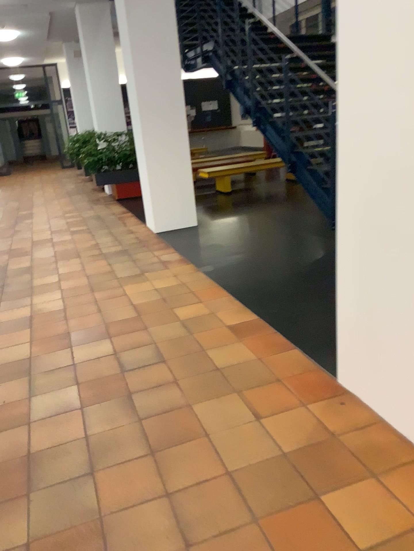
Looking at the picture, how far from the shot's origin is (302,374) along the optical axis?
2.44 meters

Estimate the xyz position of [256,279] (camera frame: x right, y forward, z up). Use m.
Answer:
(0.43, 3.87, -0.09)

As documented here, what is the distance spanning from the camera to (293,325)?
300cm

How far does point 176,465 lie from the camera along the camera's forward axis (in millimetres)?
1875

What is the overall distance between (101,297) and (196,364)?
148 cm

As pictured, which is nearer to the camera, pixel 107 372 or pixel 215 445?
pixel 215 445

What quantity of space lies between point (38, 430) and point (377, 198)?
6.11 ft

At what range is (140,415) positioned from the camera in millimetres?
2221

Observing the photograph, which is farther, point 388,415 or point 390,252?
point 388,415

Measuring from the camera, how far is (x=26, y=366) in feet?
9.26

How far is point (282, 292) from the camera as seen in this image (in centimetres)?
353

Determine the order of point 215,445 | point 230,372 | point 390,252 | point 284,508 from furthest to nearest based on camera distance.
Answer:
point 230,372, point 215,445, point 390,252, point 284,508

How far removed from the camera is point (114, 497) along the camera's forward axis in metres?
1.75

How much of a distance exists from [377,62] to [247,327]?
184cm

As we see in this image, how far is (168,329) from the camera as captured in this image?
3.13 metres

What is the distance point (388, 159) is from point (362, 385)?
40.6 inches

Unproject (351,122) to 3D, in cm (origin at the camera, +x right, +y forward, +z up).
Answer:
(59, 184, 59)

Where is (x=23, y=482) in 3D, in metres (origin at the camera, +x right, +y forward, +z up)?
(-0.75, 1.88, -0.88)

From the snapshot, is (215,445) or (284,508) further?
(215,445)

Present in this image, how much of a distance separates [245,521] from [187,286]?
2.45 meters

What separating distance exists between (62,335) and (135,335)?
54 cm

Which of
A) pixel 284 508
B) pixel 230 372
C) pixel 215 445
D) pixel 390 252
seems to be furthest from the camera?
pixel 230 372

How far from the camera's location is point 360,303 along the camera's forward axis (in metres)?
2.01
